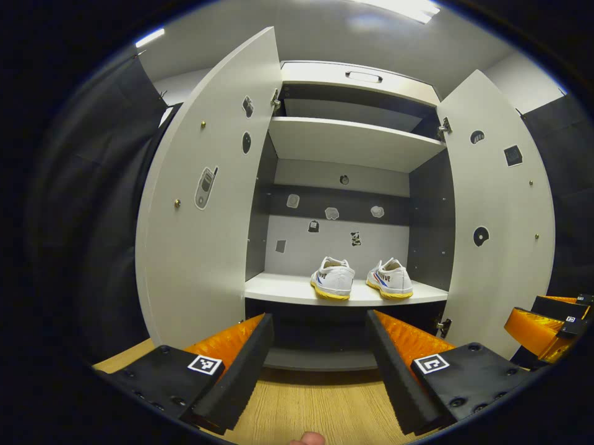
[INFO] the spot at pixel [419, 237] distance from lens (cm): 56.3
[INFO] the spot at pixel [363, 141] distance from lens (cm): 52.6
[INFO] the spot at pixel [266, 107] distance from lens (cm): 40.5
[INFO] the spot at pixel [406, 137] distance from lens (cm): 44.6
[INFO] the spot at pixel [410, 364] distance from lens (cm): 6.1
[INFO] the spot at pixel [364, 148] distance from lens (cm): 56.6
